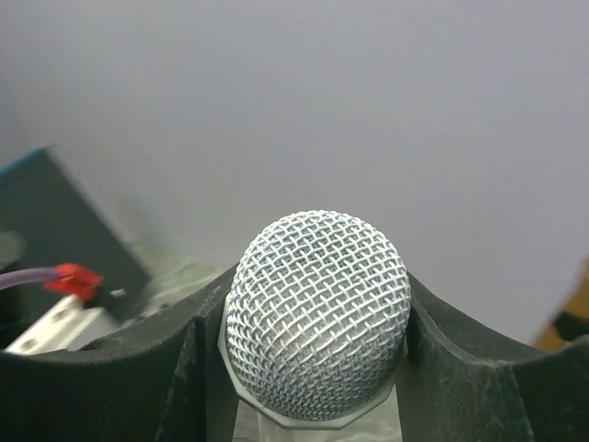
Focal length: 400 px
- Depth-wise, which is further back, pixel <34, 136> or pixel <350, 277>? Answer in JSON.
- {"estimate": "pixel <34, 136>"}
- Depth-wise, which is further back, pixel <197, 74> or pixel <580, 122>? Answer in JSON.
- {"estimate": "pixel <197, 74>"}
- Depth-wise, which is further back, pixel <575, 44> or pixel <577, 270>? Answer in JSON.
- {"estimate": "pixel <577, 270>"}
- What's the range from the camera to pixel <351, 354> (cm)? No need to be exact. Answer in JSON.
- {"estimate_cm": 9}
